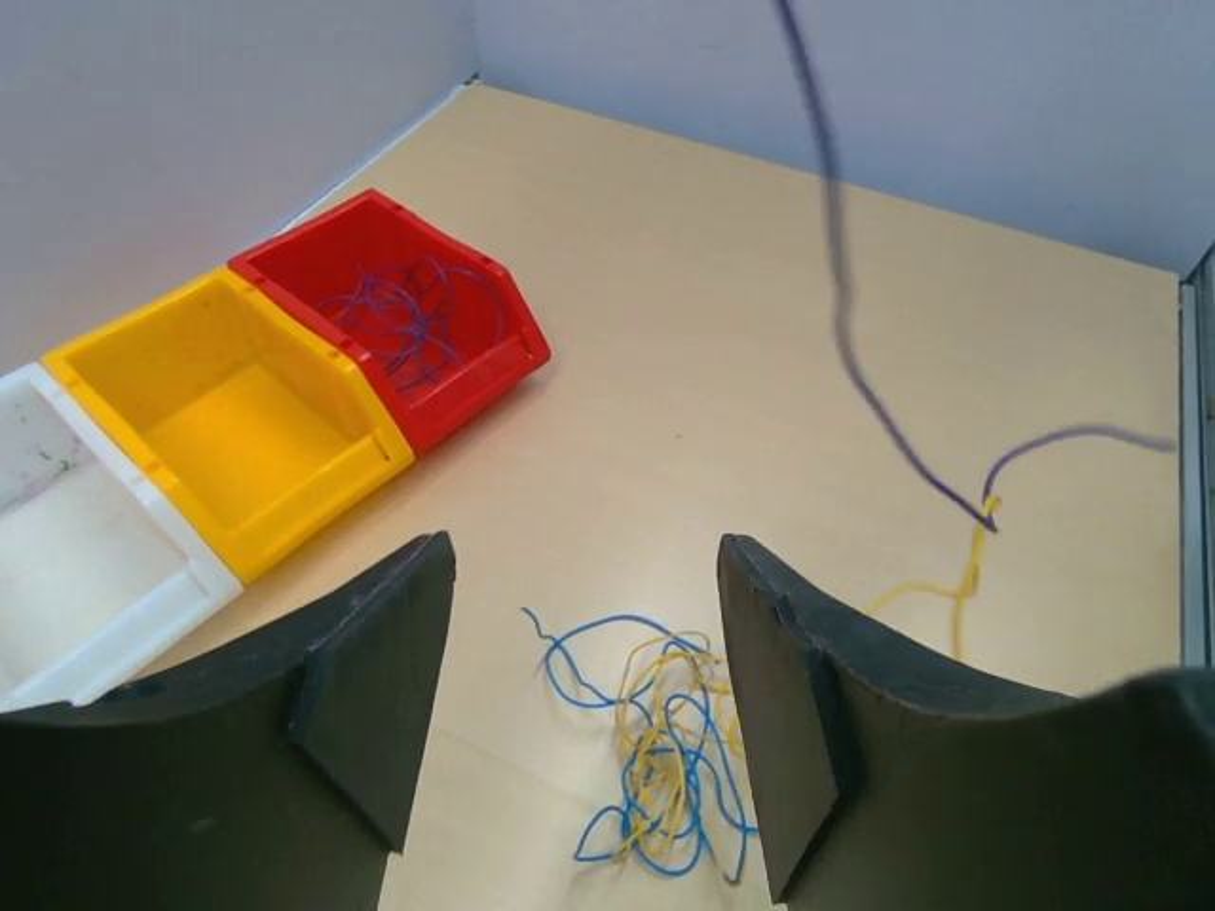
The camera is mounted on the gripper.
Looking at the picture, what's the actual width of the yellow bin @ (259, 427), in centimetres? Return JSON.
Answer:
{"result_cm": 11.9}
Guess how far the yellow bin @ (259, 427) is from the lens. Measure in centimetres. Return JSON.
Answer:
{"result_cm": 49.6}
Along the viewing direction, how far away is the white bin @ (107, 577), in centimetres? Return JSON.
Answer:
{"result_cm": 42.8}
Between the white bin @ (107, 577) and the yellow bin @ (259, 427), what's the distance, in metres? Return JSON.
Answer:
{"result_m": 0.127}
